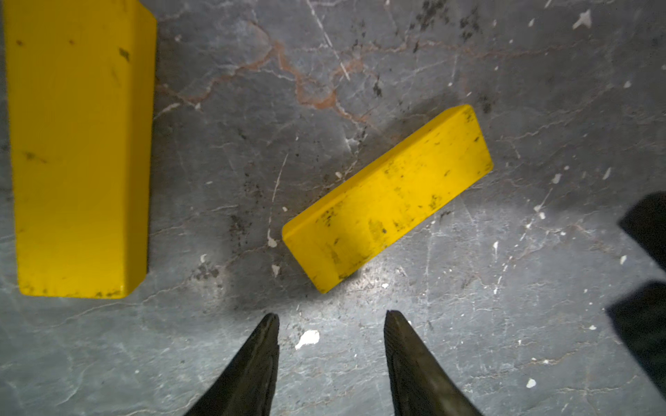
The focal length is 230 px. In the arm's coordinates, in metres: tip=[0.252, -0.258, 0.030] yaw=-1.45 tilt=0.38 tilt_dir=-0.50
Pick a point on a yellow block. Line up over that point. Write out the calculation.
Yellow block: at (408, 184)
Where the gripper would land: (324, 305)
Error right in the picture ≈ 0.031 m
Error up in the picture ≈ 0.055 m
Picture right, in the arm's axes = (cos(yaw), sin(yaw)) = (cos(-1.45), sin(-1.45)) = (0.121, -0.993)
Picture up, in the arm's axes = (-sin(yaw), cos(yaw)) = (0.993, 0.121)
Move = error right × picture right + error up × picture up = 0.031 × (0.121, -0.993) + 0.055 × (0.993, 0.121) = (0.058, -0.024) m
Target = tip + move = (0.252, -0.258) + (0.058, -0.024) = (0.310, -0.282) m
Length of the move = √(0.058² + (-0.024)²) = 0.063 m
Lined up before the move (within 0.02 m)? 0.063 ≥ 0.02, so no
